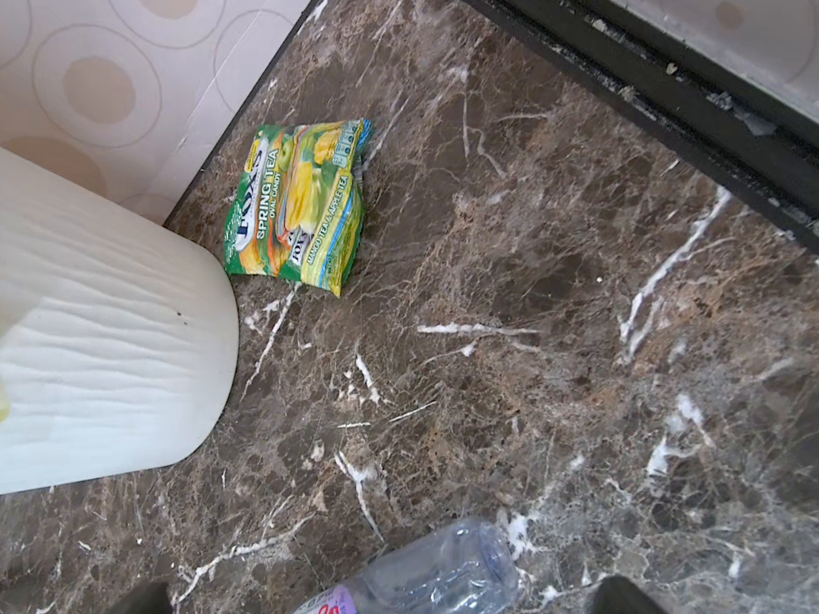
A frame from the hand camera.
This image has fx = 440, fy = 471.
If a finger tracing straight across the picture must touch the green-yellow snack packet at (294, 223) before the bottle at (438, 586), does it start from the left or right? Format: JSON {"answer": "left"}
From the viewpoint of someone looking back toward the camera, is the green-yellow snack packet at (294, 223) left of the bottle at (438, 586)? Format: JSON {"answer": "no"}
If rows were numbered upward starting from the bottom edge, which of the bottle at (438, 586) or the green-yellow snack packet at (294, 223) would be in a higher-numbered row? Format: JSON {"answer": "the green-yellow snack packet"}
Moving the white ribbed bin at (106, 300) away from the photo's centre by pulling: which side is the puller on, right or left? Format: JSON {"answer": "left"}
